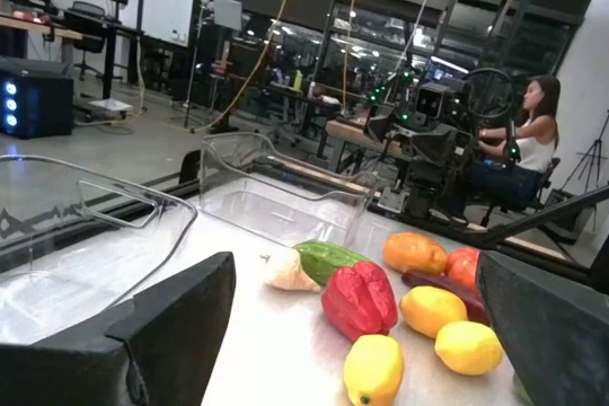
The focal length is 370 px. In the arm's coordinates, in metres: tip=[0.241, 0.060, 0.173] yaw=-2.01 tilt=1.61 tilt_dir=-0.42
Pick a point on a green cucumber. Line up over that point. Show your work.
Green cucumber: pixel (325, 255)
Where the gripper would land: below the picture
Offset right in the picture ≈ 0.029 m
Offset up in the picture ≈ 0.306 m
Picture right, in the arm's axes = (cos(yaw), sin(yaw)) = (cos(-2.01), sin(-2.01)) = (-0.425, -0.905)
Picture up, in the arm's axes = (-sin(yaw), cos(yaw)) = (0.905, -0.425)
Move = offset right · picture right + offset up · picture up = 0.029 · (-0.425, -0.905) + 0.306 · (0.905, -0.425) = (0.265, -0.156) m
Goal = tip + move = (0.241, 0.060) + (0.265, -0.156) = (0.506, -0.096) m
Length of the move = √(0.265² + (-0.156)²) = 0.308 m
Already lined up (within 0.02 m)? 0.308 ≥ 0.02, so no
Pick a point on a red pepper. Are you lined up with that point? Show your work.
Red pepper: pixel (358, 298)
Where the gripper would land: below the picture
Offset right in the picture ≈ 0.060 m
Offset up in the picture ≈ 0.214 m
Picture right, in the arm's axes = (cos(yaw), sin(yaw)) = (cos(-2.01), sin(-2.01)) = (-0.425, -0.905)
Picture up, in the arm's axes = (-sin(yaw), cos(yaw)) = (0.905, -0.425)
Move = offset right · picture right + offset up · picture up = 0.060 · (-0.425, -0.905) + 0.214 · (0.905, -0.425) = (0.168, -0.145) m
Goal = tip + move = (0.241, 0.060) + (0.168, -0.145) = (0.409, -0.085) m
Length of the move = √(0.168² + (-0.145)²) = 0.222 m
Lined up (within 0.02 m)? 0.222 ≥ 0.02, so no
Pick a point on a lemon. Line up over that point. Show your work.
Lemon: pixel (468, 347)
Where the gripper would land: below the picture
Offset right in the picture ≈ 0.173 m
Offset up in the picture ≈ 0.194 m
Picture right, in the arm's axes = (cos(yaw), sin(yaw)) = (cos(-2.01), sin(-2.01)) = (-0.425, -0.905)
Picture up, in the arm's axes = (-sin(yaw), cos(yaw)) = (0.905, -0.425)
Move = offset right · picture right + offset up · picture up = 0.173 · (-0.425, -0.905) + 0.194 · (0.905, -0.425) = (0.102, -0.239) m
Goal = tip + move = (0.241, 0.060) + (0.102, -0.239) = (0.343, -0.179) m
Length of the move = √(0.102² + (-0.239)²) = 0.260 m
Already lined up (within 0.02 m)? 0.260 ≥ 0.02, so no
